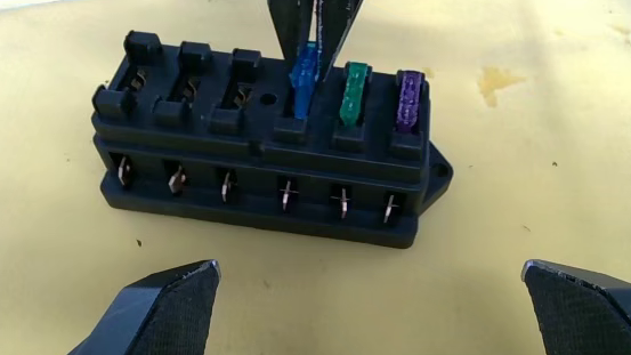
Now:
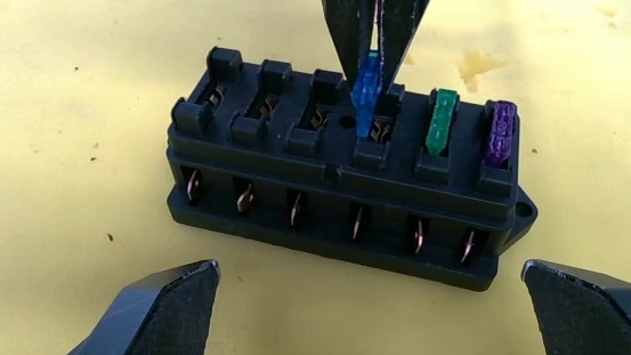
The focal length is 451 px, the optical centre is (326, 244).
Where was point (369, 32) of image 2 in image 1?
[308, 21]
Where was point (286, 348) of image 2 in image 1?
[235, 334]
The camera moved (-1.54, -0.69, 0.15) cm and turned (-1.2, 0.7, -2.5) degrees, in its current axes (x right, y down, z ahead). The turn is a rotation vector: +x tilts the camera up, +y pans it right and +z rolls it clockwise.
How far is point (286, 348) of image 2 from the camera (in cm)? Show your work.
In image 1: (235, 334)
Lens distortion: small
Without the rotation = (235, 334) rotated by (1.2, -0.7, 2.5) degrees = (226, 320)
Shift in x = 226 − 286 = -60 px
Pixels from centre = 226 − 326 = -100 px
Depth = (focal length × move right − pixels from centre × move ahead) / shift = (451 × (-1.54) − (-100) × 0.15) / (-60) = (-694.54 − (-15)) / (-60) = -679.54 / (-60) = 11.3 cm
